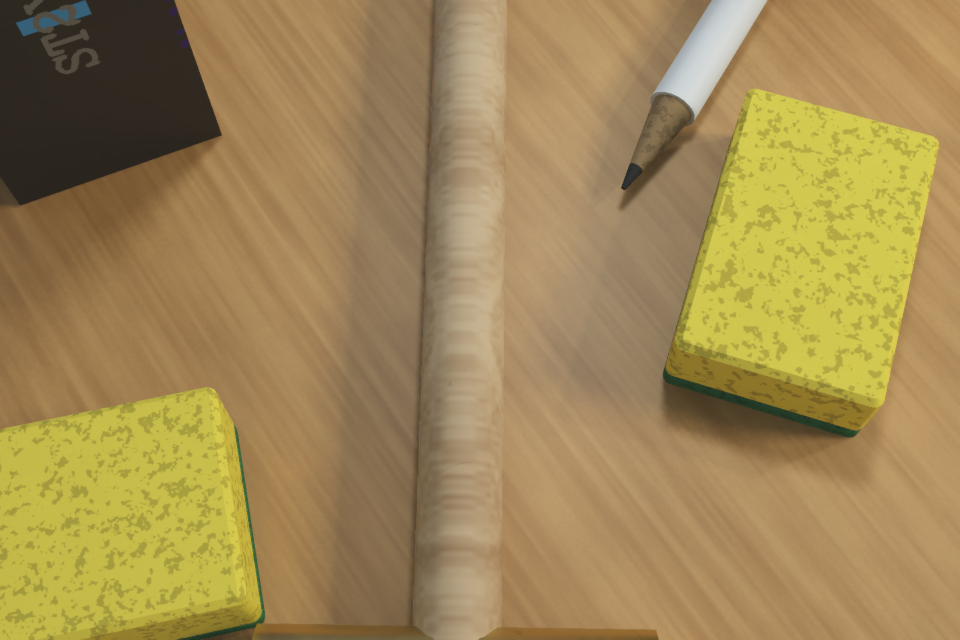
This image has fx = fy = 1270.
| the point at <495, 58> depth (from camera) | 42.1cm. |
| the point at <836, 125> vs the point at <17, 613> nearer | The point at <17, 613>. |
| est. distance the point at <424, 639> to the sponge near <804, 264> | 15.7cm. |
| est. distance the point at <17, 613> to the point at <836, 125> | 28.0cm. |
| the sponge near <804, 264> camera distance | 38.0cm. |
| depth of the point at <71, 43> | 36.5cm. |
| depth reading for the point at <424, 639> | 34.3cm. |
| distance from the point at <125, 339> to the point at <71, 43> | 9.4cm. |
